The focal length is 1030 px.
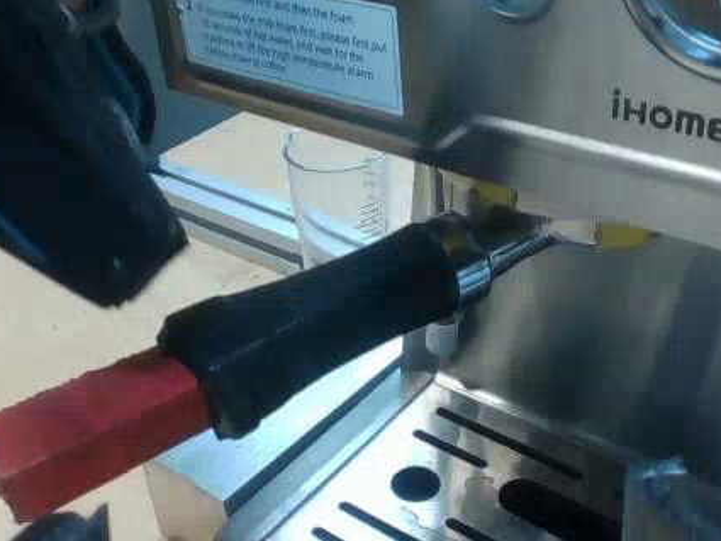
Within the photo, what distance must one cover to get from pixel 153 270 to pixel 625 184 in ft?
0.322

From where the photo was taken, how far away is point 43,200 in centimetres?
21.2

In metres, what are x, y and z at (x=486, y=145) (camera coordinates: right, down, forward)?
(0.027, -0.027, 0.227)

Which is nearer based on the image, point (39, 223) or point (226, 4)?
point (39, 223)

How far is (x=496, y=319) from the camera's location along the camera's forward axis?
16.00 inches

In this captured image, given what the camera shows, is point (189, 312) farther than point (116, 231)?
Yes

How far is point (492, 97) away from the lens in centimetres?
22.0

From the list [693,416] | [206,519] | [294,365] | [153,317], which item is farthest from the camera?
[153,317]

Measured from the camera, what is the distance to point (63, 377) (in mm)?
555

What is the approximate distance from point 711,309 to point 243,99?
0.569 ft

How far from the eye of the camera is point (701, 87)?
0.191 metres

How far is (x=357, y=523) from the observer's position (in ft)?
1.229

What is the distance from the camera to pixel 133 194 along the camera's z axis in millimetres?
213

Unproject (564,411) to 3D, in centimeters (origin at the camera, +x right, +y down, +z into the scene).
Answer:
(8.0, 5.6, 40.7)

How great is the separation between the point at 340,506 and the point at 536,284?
0.111 metres

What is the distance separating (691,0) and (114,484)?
0.374 meters

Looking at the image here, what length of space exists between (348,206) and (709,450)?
205 mm

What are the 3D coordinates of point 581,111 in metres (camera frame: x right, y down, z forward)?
(0.044, -0.031, 0.208)

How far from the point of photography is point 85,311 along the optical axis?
0.607 meters

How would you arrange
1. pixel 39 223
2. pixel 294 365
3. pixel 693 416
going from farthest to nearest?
pixel 693 416 > pixel 294 365 > pixel 39 223

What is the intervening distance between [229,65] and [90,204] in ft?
0.229

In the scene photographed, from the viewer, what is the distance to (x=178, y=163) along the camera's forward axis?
0.757 metres

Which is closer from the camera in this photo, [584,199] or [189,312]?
[584,199]
